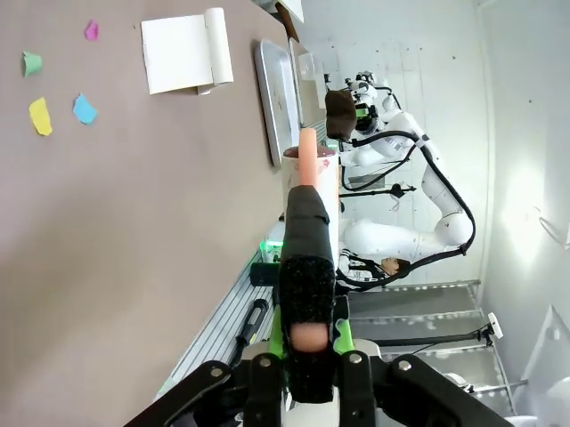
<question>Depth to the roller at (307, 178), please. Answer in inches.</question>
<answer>About 6.4in.</answer>
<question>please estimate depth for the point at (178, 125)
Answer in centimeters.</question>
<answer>About 43.0cm.</answer>
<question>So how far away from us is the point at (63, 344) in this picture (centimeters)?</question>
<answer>About 22.2cm.</answer>
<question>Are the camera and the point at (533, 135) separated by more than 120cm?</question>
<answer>Yes.</answer>
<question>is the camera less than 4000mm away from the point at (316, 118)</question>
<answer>Yes.</answer>
